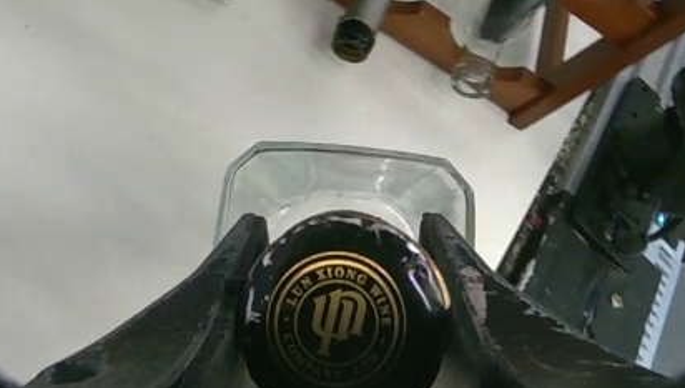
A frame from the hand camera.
Q: Estimate depth: point (652,342). Tell me briefly.
A: Looks like 0.563 m.
Q: From the camera's point of view, is point (592,203) more than 0.75 m away? Return a boolean.
A: False
Q: Where along the depth axis is point (4,162), counting from the camera? Tell me briefly.
A: It's roughly 0.377 m from the lens.
Q: I wonder if point (489,288) is further away from the camera than point (647,62). Return a boolean.
A: False
Q: How far does the camera sit from point (206,215)? Tell me briefly.
A: The depth is 0.422 m.
Q: What distance separates point (132,182) from the camera? Tell me briefly.
A: That's 0.407 m.
